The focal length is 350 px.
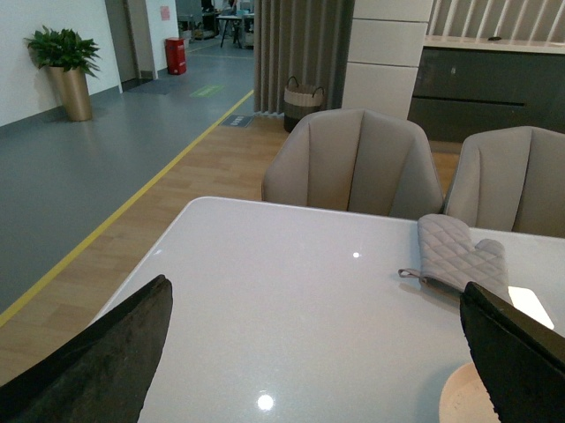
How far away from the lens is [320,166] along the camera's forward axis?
0.92 m

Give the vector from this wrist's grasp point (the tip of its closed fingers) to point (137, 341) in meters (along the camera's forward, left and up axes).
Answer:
(-0.022, 0.042, -0.007)

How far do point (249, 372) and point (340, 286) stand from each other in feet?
0.72

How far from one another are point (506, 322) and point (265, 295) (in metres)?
0.52

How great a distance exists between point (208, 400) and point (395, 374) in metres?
0.24

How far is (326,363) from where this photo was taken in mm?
473

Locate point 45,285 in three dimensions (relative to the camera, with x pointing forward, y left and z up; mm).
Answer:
(1532, 1037, -307)

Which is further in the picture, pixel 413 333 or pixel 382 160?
pixel 382 160

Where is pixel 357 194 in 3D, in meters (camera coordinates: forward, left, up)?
(0.940, -0.201, 0.058)

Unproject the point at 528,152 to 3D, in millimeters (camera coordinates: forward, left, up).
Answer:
(826, -584, 150)

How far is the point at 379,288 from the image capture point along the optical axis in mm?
602

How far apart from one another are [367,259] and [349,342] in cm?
20.6

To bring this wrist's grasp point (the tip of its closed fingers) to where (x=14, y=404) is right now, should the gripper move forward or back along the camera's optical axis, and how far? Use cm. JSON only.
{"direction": "back", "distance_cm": 4.5}

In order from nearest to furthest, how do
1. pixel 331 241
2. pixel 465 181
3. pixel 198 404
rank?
pixel 198 404
pixel 331 241
pixel 465 181

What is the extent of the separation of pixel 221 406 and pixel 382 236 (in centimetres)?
47.0

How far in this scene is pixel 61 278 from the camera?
1.58m

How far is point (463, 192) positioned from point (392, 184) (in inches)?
6.51

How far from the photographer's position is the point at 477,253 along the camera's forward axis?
0.66 m

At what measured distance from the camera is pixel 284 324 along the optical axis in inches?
20.89

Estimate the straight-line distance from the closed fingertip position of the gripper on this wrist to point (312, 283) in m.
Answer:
0.52

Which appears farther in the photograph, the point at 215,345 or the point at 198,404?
the point at 215,345

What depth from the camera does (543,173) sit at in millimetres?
832

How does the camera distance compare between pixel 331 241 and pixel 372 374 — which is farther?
pixel 331 241

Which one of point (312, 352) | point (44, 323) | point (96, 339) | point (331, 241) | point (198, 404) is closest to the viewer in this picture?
point (96, 339)

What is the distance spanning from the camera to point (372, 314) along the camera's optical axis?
55.2 cm

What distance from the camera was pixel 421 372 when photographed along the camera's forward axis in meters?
0.47

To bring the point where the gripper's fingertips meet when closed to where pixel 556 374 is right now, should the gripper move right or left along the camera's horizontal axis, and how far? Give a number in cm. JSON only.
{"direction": "right", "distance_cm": 4.5}
